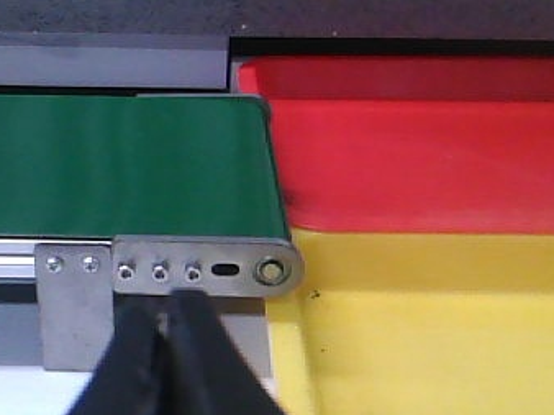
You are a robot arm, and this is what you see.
Q1. In the camera on the hand, the yellow tray at pixel [490, 384] is how much up or down from the gripper center line? Answer in cm. Leave out the unit. Positive means up.
A1. -15.6

Q2. Along the gripper's forward direction, how far do the fingertips have left to the yellow tray at pixel [490, 384]? Answer in cm. Leave out the unit.
A2. 20.0

Q3. State the lateral offset of the yellow tray at pixel [490, 384] with respect to the gripper tips. Answer in cm. Leave out the unit. Use signs: + is right.
A3. 14.1

